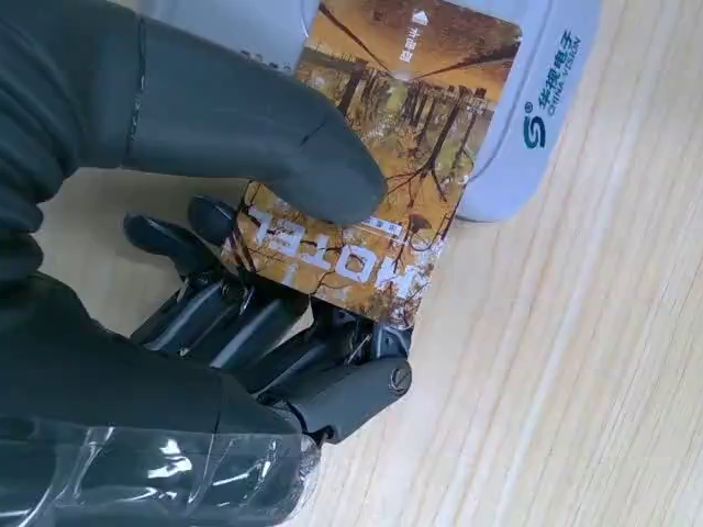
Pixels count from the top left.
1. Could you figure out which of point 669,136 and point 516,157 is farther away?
point 669,136
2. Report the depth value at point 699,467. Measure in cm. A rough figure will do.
approximately 20cm
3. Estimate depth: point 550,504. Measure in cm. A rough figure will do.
approximately 19cm
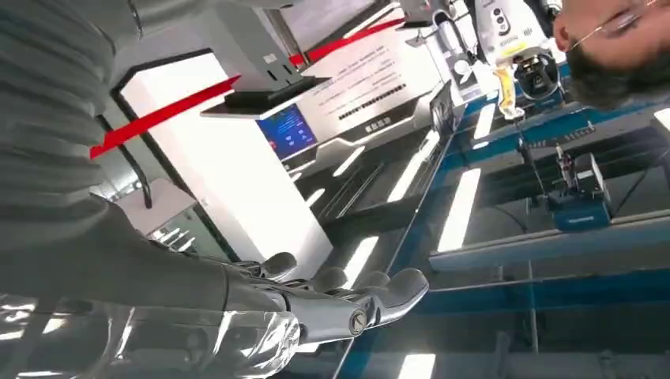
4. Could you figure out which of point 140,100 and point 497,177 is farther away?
point 497,177
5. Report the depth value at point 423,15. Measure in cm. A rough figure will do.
approximately 273cm
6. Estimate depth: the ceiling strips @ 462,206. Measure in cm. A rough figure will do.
approximately 297cm
